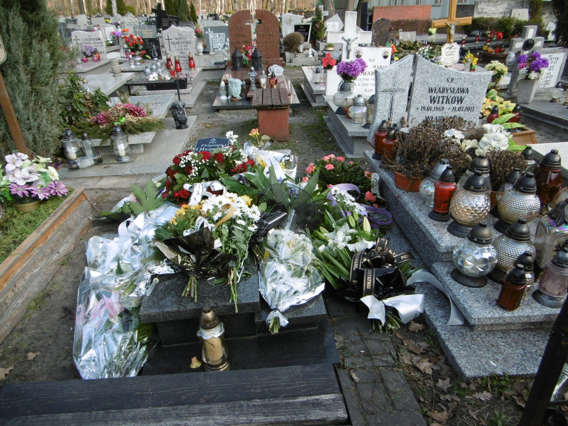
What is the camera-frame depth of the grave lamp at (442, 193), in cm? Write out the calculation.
Opposite edges: (449, 165), (437, 221)
True size parallel to the image plane: about 33.1 cm
Size in pixels = sqrt((449 - 437)^2 + (221 - 165)^2) = 57 px
Focal length: about 390 px
Depth = focal length * true size / size in pixels = 390 * 33.1 / 57 = 226.5 cm
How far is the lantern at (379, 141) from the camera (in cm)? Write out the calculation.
Opposite edges: (384, 120), (375, 159)
True size parallel to the image plane: about 32.1 cm
Size in pixels = sqrt((384 - 375)^2 + (159 - 120)^2) = 40 px
Depth = focal length * true size / size in pixels = 390 * 32.1 / 40 = 313.0 cm
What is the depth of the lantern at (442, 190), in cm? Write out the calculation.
Opposite edges: (449, 165), (437, 221)
True size parallel to the image plane: about 33.1 cm
Size in pixels = sqrt((449 - 437)^2 + (221 - 165)^2) = 57 px
Depth = focal length * true size / size in pixels = 390 * 33.1 / 57 = 226.5 cm
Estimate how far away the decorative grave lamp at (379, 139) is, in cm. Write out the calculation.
Opposite edges: (384, 120), (375, 159)
True size parallel to the image plane: about 32.0 cm
Size in pixels = sqrt((384 - 375)^2 + (159 - 120)^2) = 40 px
Depth = focal length * true size / size in pixels = 390 * 32.0 / 40 = 312.0 cm
